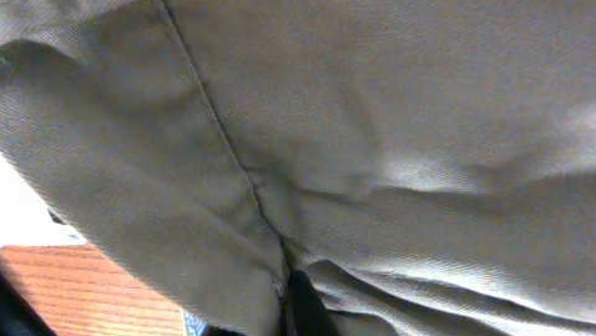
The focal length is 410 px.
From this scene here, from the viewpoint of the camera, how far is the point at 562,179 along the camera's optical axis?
0.081 m

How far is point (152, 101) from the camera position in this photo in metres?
0.073

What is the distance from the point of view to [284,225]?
0.311 ft

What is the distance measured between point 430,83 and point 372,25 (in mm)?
15

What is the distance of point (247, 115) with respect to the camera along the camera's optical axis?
0.081 metres

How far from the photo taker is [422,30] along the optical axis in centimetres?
6.9

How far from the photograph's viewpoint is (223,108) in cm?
8.1

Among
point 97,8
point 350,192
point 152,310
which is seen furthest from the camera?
point 152,310

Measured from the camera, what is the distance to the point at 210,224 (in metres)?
0.079

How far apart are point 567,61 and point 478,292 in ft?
0.174

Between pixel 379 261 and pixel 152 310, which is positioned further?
pixel 152 310

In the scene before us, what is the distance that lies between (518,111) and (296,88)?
0.130ft

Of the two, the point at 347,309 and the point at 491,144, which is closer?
the point at 491,144

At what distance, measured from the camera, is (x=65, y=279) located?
128 mm

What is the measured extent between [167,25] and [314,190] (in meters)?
0.046

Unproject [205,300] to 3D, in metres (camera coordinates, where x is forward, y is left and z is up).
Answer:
(0.073, 0.017, -0.024)

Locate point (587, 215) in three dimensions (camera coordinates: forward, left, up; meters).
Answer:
(0.082, -0.055, -0.009)

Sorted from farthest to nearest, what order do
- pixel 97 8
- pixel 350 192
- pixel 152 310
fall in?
1. pixel 152 310
2. pixel 350 192
3. pixel 97 8

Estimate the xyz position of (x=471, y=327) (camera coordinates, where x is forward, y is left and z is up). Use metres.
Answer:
(0.103, -0.042, -0.038)

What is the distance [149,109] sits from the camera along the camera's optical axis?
7.3 centimetres

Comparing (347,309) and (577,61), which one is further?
(347,309)

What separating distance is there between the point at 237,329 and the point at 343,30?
2.11 inches
